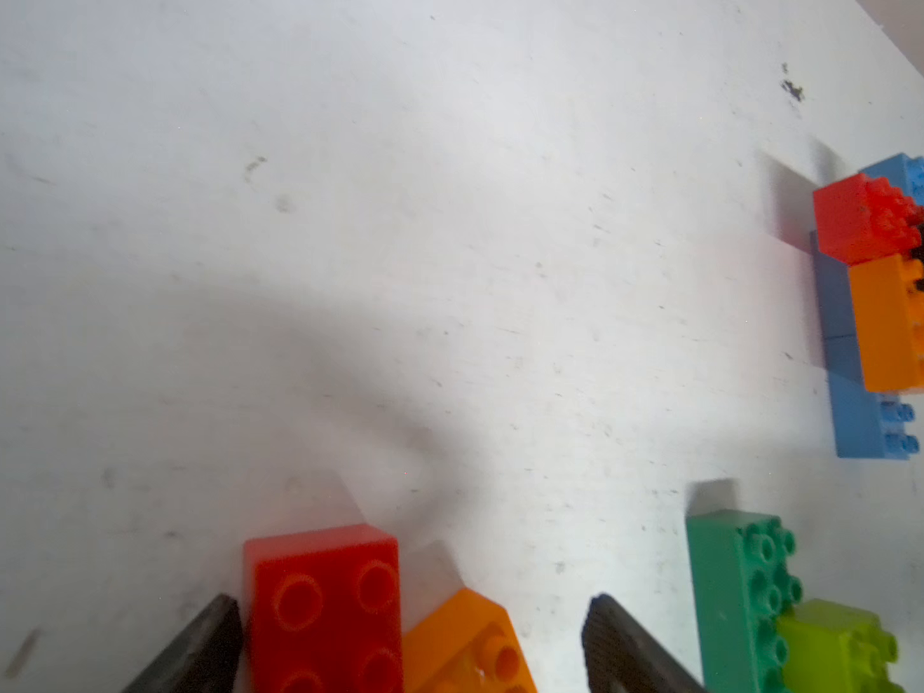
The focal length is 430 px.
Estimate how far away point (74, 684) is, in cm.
8.4
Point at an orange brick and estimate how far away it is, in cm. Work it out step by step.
Position in the image: (902, 343)
Edges: (889, 256), (910, 390)
Apparent size = √((910 - 889)² + (390 - 256)²) = 136 px
Actual size ≈ 6.4 cm
Depth = focal length · actual size / apparent size = 430 · 6.4 / 136 = 20.2 cm
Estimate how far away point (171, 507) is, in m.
0.095
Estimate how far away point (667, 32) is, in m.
0.212
